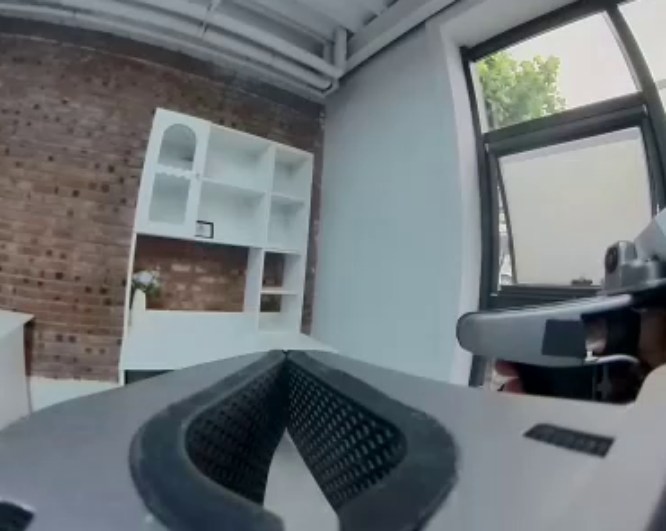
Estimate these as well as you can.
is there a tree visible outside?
yes, you can see some green leaves through the glass.
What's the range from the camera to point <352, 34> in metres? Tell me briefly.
1.61 metres.
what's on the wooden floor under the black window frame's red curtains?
there are no red curtains on that window
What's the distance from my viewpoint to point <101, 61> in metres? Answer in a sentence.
It's about 0.96 metres away.
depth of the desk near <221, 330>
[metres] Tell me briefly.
Estimated at 1.43 metres.
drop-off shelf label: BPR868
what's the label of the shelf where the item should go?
it should go to the shelf labeled BPR868.
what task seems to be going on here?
not clear, the gripper isn't holding anything
